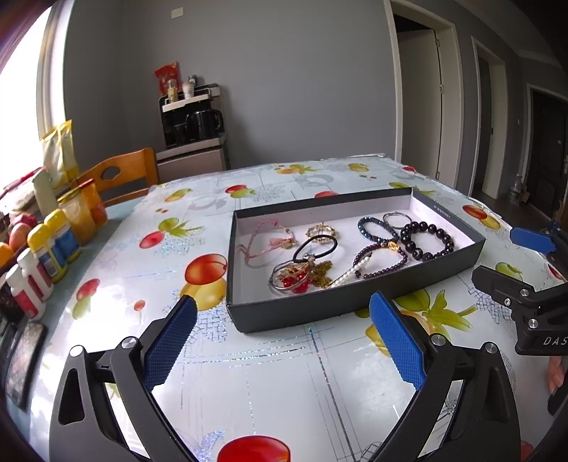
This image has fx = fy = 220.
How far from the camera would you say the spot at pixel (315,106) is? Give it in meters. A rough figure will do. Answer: around 1.27 meters
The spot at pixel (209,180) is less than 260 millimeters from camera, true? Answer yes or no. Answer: no
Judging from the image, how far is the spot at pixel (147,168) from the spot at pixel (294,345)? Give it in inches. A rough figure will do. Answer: around 28 inches
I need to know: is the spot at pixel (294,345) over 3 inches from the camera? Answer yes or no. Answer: yes
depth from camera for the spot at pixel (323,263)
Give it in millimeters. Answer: around 240 millimeters
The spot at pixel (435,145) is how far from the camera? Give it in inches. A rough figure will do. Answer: around 71 inches
